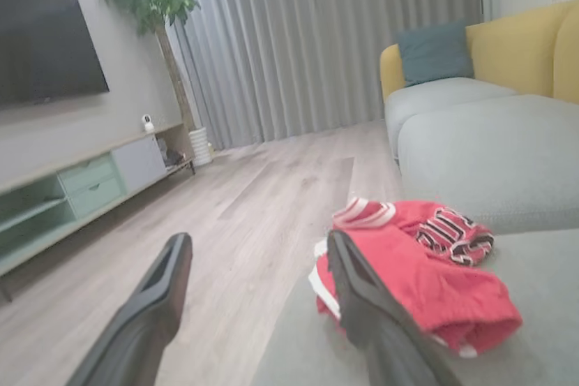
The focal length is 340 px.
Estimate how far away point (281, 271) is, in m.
1.243
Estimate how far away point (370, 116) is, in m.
3.608
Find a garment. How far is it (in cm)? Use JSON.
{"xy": [478, 315], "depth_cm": 27.5}
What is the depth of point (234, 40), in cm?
368.8
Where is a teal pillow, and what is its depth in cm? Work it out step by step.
Pixel: (434, 54)
Endpoints: (402, 58), (466, 48)
Size in pixels = √((466 − 402)² + (58 − 48)²) = 65 px
Real size ≈ 43.5 cm
Distance from the camera = focal length × real size ÷ size in pixels = 340 × 43.5 ÷ 65 = 227.5 cm
